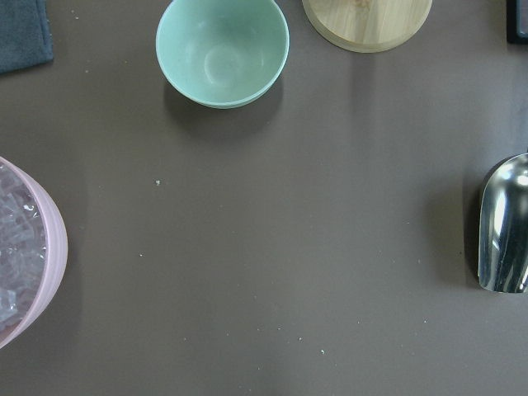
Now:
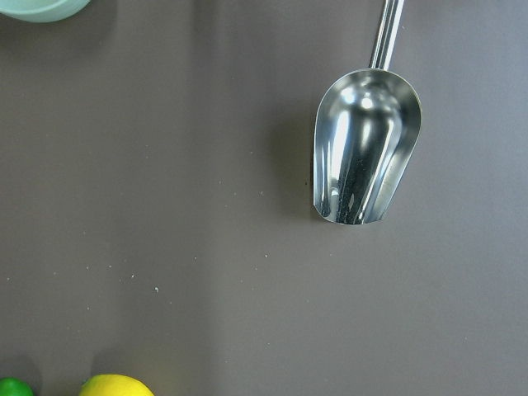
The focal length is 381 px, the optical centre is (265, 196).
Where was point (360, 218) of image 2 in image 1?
[521, 288]
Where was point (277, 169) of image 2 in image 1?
[433, 239]
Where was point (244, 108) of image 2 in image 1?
[401, 182]
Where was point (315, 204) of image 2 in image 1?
[479, 273]
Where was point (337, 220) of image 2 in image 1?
[495, 289]
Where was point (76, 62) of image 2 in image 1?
[247, 140]
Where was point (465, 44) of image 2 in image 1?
out of view
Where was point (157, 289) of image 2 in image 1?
[323, 351]
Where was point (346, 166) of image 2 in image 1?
[505, 239]
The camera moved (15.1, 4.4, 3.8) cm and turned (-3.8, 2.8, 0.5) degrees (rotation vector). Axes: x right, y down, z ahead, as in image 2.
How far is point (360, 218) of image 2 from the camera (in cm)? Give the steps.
Same point in image 1: (521, 288)
Lens distortion: small
Corrected for the turn = (521, 288) rotated by (3.8, -2.8, -0.5) degrees = (492, 257)
Parallax in x = 492 - 360 = 132 px
Pixels from centre = 492 - 265 = 227 px
Depth = (focal length * move right - pixels from centre * move ahead) / parallax = (381 * 15.1 - 227 * 3.8) / 132 = (5753.1 - 862.6) / 132 = 4890.5 / 132 = 37.0 cm
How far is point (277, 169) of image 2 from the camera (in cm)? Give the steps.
Same point in image 1: (433, 239)
Lens distortion: small
Corrected for the turn = (433, 239) rotated by (3.8, -2.8, -0.5) degrees = (411, 212)
Parallax in x = 411 - 277 = 134 px
Pixels from centre = 411 - 265 = 146 px
Depth = (focal length * move right - pixels from centre * move ahead) / parallax = (381 * 15.1 - 146 * 3.8) / 134 = (5753.1 - 554.8) / 134 = 5198.3 / 134 = 38.8 cm
